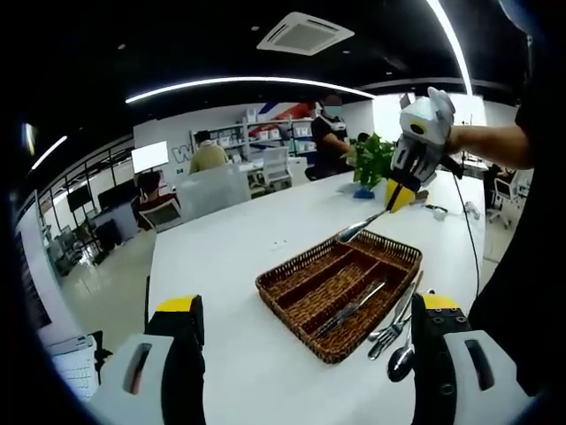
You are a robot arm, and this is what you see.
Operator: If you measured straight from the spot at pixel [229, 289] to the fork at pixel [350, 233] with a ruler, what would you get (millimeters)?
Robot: Looks like 366 mm.
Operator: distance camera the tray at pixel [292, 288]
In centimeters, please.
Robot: It's about 38.4 cm away.
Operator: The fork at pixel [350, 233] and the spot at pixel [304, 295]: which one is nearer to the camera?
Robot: I'd say the fork at pixel [350, 233].
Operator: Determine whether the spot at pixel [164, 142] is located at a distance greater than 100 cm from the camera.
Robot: Yep
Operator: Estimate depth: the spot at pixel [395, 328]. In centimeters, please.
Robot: 28.0 cm or so.
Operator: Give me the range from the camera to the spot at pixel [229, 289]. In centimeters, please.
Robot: Around 44.0 cm.
